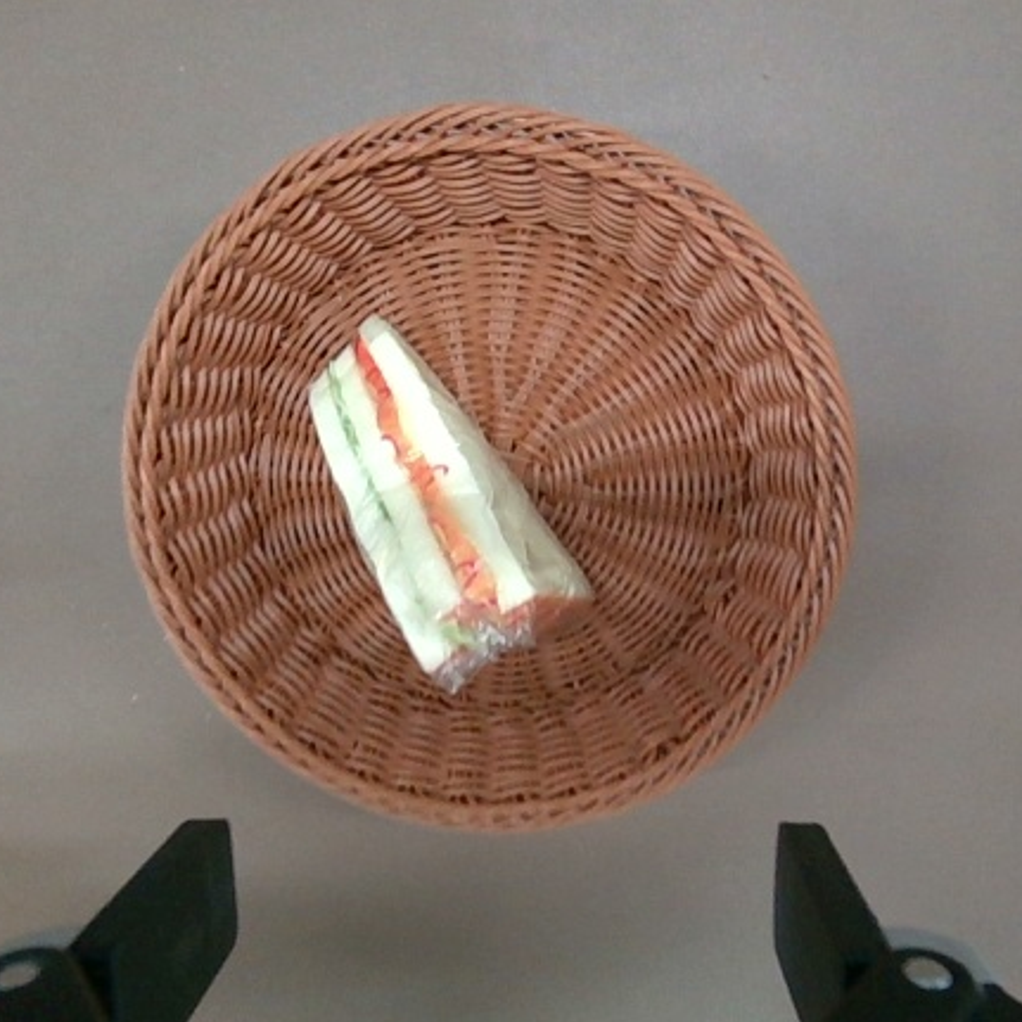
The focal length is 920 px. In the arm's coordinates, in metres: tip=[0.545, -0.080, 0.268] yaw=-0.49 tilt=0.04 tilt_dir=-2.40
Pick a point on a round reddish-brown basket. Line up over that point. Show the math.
Round reddish-brown basket: at (603, 309)
Spot straight below the gripper: (547, 603)
Gap right in the picture ≈ 0.022 m
Gap up in the picture ≈ 0.101 m
Picture right, in the arm's axes = (cos(yaw), sin(yaw)) = (cos(-0.49), sin(-0.49)) = (0.882, -0.471)
Picture up, in the arm's axes = (-sin(yaw), cos(yaw)) = (0.471, 0.882)
Move = gap right * picture right + gap up * picture up = 0.022 * (0.882, -0.471) + 0.101 * (0.471, 0.882) = (0.067, 0.079) m
Target = tip + move = (0.545, -0.080) + (0.067, 0.079) = (0.612, -0.001) m
Distance to move = sqrt(0.067^2 + 0.079^2) = 0.104 m
Lined up before the move (within 0.02 m)? 0.104 >= 0.02, so no
